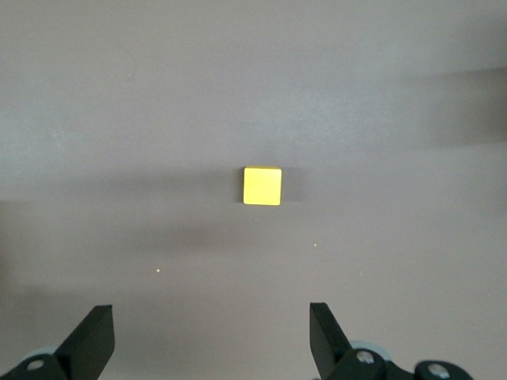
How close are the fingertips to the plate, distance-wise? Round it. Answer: There isn't a plate in this view.
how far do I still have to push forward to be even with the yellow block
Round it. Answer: 12 in more.
